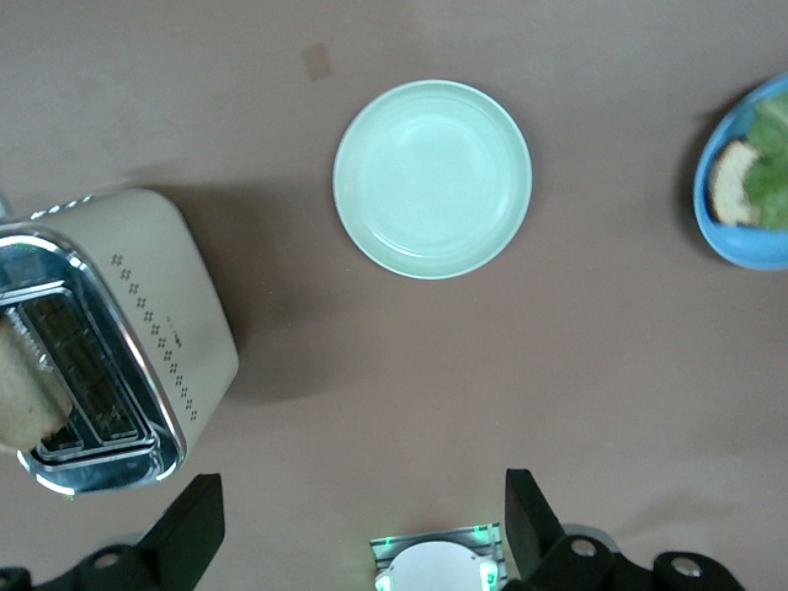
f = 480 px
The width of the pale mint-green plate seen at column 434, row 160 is 20.1 centimetres.
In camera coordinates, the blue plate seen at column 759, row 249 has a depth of 51.9 centimetres.
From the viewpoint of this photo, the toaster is 36.7 centimetres away.
